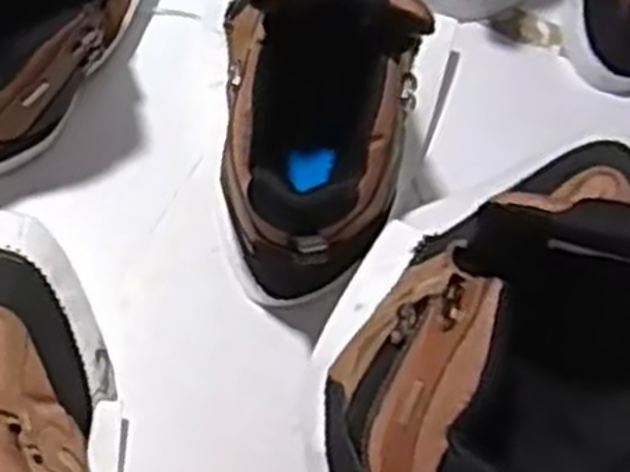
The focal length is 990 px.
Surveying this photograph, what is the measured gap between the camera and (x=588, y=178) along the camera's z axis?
21.76 inches

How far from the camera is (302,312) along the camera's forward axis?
0.611 metres

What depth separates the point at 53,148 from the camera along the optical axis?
0.618 m

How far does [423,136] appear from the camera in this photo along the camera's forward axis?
0.661 metres

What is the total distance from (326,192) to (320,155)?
0.079m

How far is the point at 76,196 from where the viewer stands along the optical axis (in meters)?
0.610

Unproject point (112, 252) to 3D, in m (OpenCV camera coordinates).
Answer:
(-0.128, 0.010, 0.608)

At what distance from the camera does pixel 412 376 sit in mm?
421

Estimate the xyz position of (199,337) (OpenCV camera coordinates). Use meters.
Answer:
(-0.073, 0.061, 0.604)

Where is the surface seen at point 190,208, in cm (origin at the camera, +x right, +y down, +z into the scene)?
(-8.0, -1.7, 62.4)

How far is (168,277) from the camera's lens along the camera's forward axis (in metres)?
0.612

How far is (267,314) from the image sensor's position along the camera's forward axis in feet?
2.004

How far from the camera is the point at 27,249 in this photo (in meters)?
0.528
